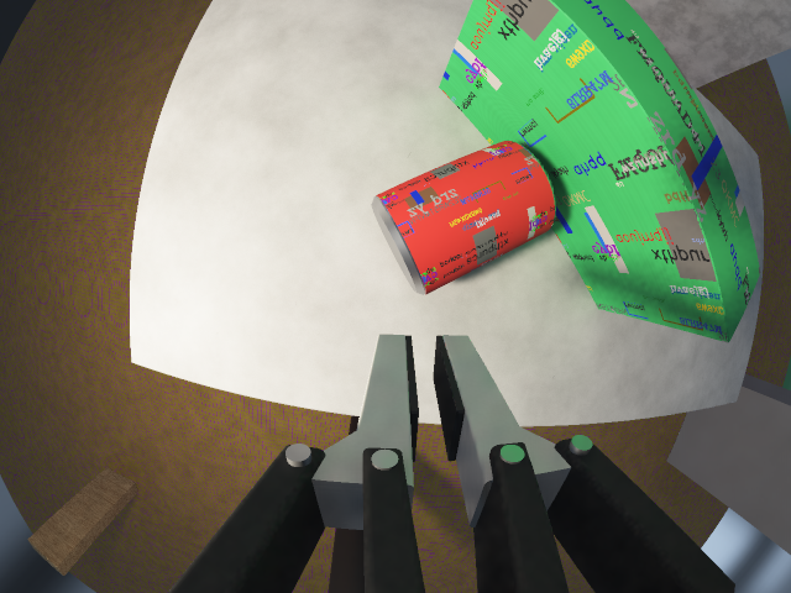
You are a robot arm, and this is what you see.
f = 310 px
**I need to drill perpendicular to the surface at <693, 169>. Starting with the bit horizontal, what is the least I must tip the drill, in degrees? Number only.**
90

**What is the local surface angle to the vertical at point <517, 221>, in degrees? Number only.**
60

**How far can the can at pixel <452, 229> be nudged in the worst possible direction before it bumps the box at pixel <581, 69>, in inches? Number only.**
0.4

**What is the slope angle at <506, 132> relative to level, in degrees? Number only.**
90

